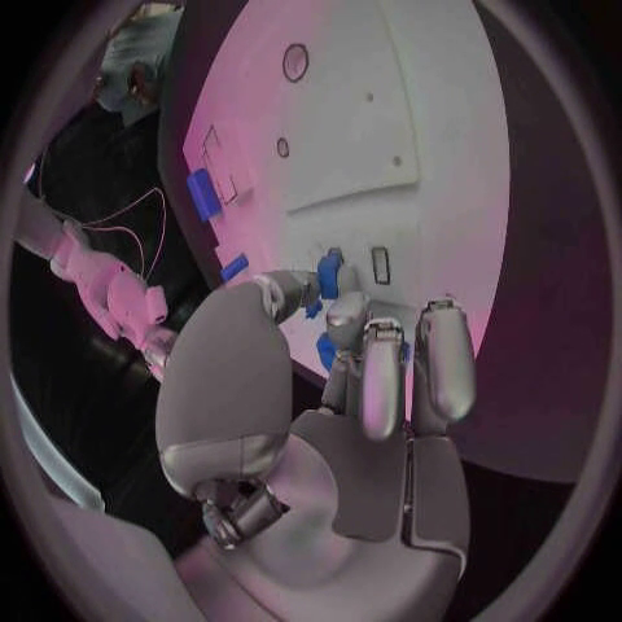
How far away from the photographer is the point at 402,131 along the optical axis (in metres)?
0.066

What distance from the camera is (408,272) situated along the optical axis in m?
0.108

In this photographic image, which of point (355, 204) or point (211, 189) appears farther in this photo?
point (211, 189)

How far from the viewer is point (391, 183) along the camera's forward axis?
0.084 m

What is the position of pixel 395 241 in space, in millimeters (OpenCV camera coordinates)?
(53, -36, 103)

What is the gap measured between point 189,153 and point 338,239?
289mm

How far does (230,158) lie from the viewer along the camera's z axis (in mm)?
142

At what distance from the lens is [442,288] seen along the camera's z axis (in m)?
0.101

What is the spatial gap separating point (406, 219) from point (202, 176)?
0.257 meters

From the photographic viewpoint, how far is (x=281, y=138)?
0.108m

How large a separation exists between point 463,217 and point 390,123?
0.057 metres

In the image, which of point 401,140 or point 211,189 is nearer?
point 401,140

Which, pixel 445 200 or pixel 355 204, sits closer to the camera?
pixel 445 200

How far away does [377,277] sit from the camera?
126 millimetres

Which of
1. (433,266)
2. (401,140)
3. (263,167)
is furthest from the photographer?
(263,167)

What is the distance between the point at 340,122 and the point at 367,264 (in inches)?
3.16

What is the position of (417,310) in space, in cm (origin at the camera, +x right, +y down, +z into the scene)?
(8.0, 0.0, 12.2)

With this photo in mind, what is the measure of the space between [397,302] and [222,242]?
0.291 m

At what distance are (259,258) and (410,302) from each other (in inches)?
7.33

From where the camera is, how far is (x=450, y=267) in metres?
0.092

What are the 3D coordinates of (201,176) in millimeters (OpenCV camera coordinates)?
(-157, -150, 190)

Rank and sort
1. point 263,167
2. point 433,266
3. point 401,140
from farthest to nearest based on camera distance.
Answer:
point 263,167 > point 433,266 > point 401,140

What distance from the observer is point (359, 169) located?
0.091 metres
